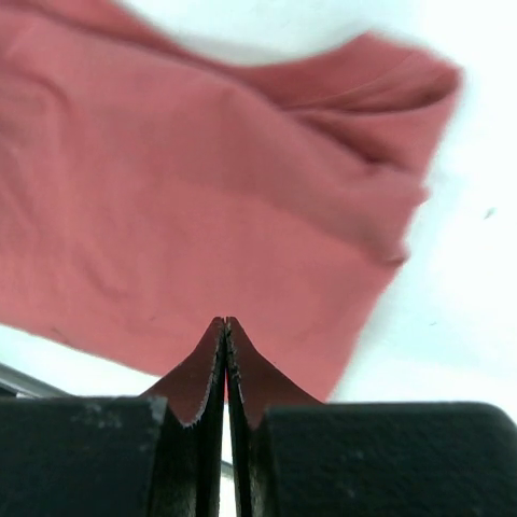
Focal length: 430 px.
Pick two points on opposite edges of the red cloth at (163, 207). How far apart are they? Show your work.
Physical size ≈ 18.9 cm
Edges: (143, 370), (184, 49)
Size in pixels = √((184 − 143)² + (370 − 49)²) = 324 px
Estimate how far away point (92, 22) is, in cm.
19.9
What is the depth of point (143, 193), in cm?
22.9
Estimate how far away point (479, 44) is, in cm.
16.3
